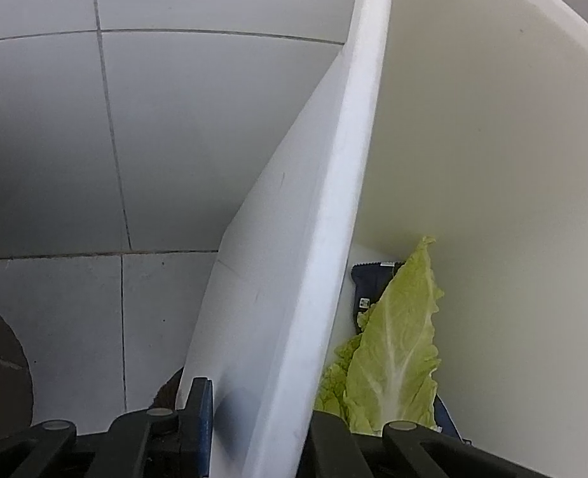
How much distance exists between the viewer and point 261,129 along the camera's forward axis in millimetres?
237

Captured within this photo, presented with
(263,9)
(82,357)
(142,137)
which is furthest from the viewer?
(82,357)

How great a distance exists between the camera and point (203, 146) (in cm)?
24.6

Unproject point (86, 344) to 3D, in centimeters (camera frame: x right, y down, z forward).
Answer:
(-17.9, 9.1, 36.4)

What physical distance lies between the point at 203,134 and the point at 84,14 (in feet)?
0.32

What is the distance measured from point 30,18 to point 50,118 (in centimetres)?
6.6

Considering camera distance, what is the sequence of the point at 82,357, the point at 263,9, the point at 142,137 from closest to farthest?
the point at 263,9, the point at 142,137, the point at 82,357

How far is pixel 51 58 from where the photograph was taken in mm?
162

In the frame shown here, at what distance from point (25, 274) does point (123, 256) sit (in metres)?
0.09

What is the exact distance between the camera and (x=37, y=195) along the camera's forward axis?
261 mm

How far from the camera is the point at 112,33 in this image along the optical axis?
158 mm

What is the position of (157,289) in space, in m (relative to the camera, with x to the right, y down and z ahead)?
(-0.116, 0.043, 0.383)

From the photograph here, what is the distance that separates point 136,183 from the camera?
0.27 m

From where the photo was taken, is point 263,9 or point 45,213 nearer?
point 263,9

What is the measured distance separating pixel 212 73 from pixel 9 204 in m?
0.18

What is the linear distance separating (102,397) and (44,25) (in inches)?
12.31

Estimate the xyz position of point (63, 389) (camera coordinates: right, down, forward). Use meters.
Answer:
(-0.197, 0.130, 0.350)

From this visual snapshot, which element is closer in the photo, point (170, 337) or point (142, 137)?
point (142, 137)

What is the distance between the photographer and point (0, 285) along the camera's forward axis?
0.35 m

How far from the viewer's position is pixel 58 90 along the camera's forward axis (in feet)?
0.59

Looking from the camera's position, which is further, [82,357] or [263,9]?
[82,357]

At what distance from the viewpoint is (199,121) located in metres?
0.23

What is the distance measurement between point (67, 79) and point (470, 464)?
0.655 feet
